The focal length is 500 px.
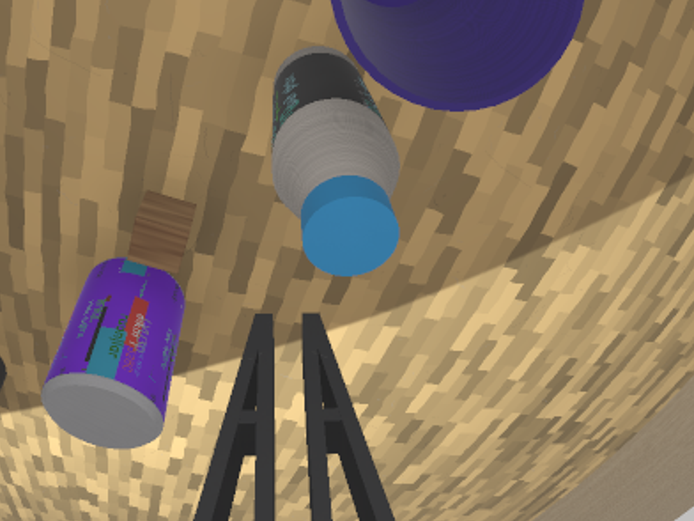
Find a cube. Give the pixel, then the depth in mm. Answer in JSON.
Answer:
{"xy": [161, 231], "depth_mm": 269}

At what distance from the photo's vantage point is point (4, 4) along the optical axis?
0.201m

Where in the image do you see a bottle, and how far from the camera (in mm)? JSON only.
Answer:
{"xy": [333, 162], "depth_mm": 160}

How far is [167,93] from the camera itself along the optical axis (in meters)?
0.251

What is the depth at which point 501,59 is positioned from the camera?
0.169 meters

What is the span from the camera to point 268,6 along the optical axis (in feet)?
0.754

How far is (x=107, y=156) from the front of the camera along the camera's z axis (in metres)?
0.269

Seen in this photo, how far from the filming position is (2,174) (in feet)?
0.870

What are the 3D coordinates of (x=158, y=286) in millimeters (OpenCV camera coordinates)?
(-121, 18, 307)

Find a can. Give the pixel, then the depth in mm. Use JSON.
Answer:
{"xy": [117, 357], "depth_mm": 249}

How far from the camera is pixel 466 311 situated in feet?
1.266

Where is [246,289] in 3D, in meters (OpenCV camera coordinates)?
(-0.070, 0.021, 0.345)

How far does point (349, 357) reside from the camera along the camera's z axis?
0.402 meters
